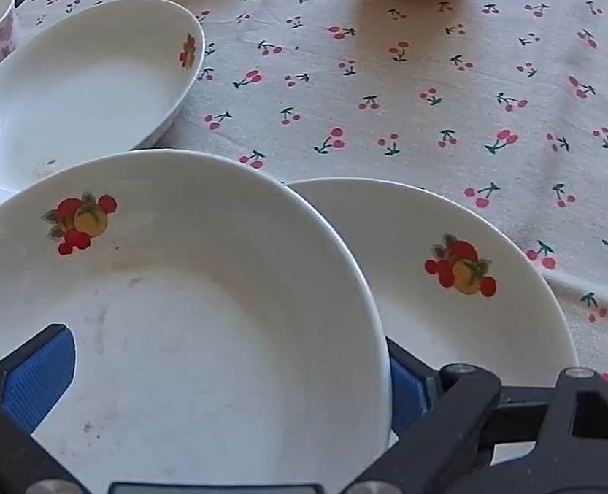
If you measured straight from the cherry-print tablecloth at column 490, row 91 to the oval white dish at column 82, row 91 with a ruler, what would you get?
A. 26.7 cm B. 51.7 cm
A
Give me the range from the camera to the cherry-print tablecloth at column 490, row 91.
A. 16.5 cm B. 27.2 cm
B
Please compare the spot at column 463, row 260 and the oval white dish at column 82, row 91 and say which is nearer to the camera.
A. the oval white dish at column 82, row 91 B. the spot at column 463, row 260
B
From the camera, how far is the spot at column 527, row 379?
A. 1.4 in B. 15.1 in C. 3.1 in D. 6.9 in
D
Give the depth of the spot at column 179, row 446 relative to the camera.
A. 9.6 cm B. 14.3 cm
B
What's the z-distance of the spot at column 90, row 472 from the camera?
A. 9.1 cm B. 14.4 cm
B
